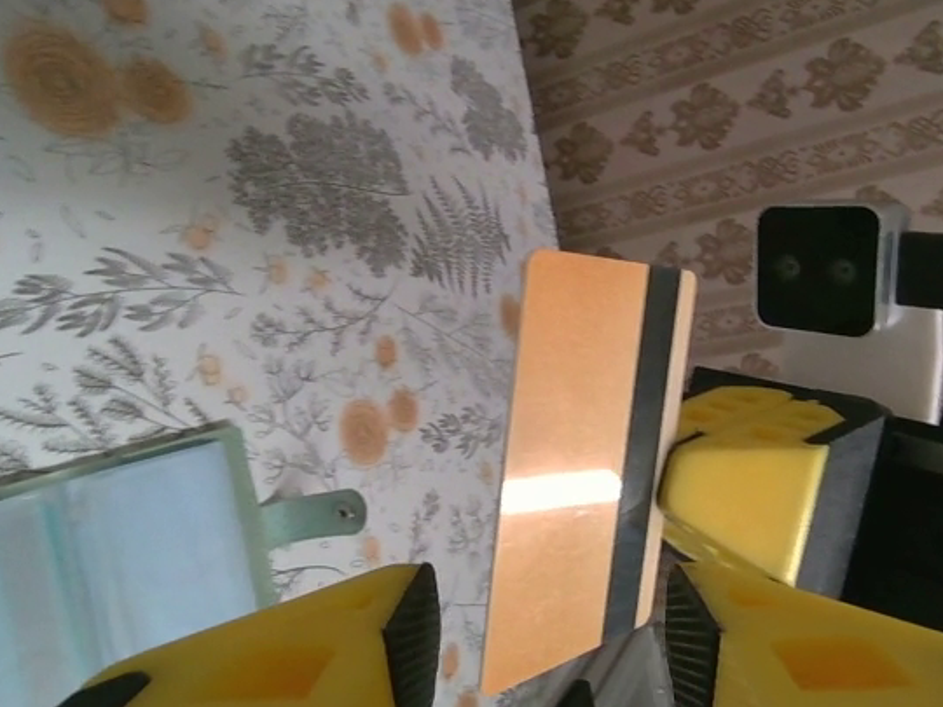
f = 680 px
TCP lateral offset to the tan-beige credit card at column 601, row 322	1 centimetre right
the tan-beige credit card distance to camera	13 centimetres
